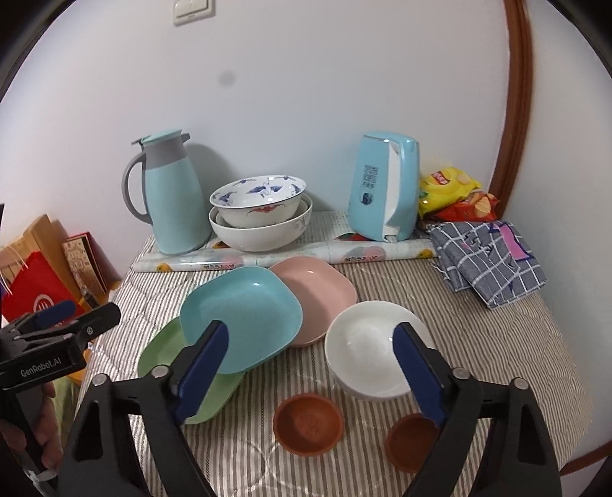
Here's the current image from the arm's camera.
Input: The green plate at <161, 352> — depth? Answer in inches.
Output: Maybe 10.4 in.
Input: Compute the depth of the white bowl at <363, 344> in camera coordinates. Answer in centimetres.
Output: About 27.6 cm.
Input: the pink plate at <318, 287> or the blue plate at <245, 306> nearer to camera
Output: I'd say the blue plate.
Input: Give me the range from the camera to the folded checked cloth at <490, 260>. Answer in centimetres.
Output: I'd estimate 36.3 cm.
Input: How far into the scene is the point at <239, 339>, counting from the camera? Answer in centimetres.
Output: I'd estimate 26.6 cm.
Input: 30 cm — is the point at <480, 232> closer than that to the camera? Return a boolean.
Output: false
